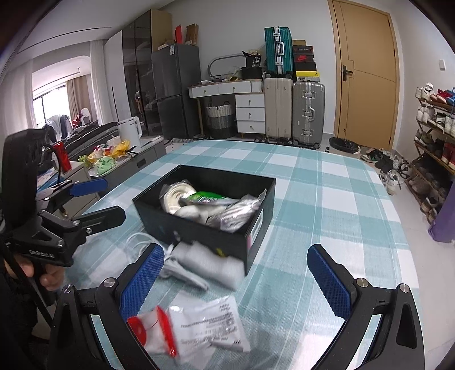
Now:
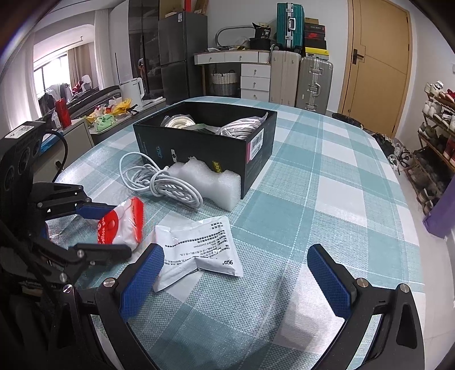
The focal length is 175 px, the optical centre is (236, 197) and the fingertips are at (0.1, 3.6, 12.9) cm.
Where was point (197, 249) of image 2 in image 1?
[209, 329]
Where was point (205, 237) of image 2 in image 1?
[215, 318]
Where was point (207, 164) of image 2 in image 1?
[211, 248]
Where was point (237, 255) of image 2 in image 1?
[244, 334]
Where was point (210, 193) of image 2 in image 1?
[215, 277]
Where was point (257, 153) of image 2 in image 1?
[258, 233]
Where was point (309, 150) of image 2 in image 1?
[309, 204]
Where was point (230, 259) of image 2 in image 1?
[238, 339]
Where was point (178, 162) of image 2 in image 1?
[182, 243]
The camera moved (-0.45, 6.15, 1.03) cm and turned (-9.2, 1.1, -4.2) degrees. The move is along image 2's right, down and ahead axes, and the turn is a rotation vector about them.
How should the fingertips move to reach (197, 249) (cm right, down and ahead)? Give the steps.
Match in image 1: (209, 329)
Lens distortion: too large to triangulate
Depth by eye ≈ 14.6 cm
Right of the camera ≈ -3.4 cm
Down from the camera ≈ 4.6 cm
Offset = (right, down, depth) - fingertips = (-3.4, 4.6, 14.6) - (0.1, 3.6, 12.9) = (-3.5, 1.0, 1.7) cm
Would closing now pinch that exact spot? maybe
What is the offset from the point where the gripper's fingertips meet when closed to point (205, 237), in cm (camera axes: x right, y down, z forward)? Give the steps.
Match in image 1: (215, 318)
Lens distortion: too large to triangulate
Depth by eye ≈ 15.4 cm
Right of the camera ≈ -2.8 cm
Down from the camera ≈ 3.7 cm
Offset = (right, down, depth) - fingertips = (-2.8, 3.7, 15.4) - (0.1, 3.6, 12.9) = (-2.9, 0.1, 2.5) cm
Would closing now pinch that exact spot? no
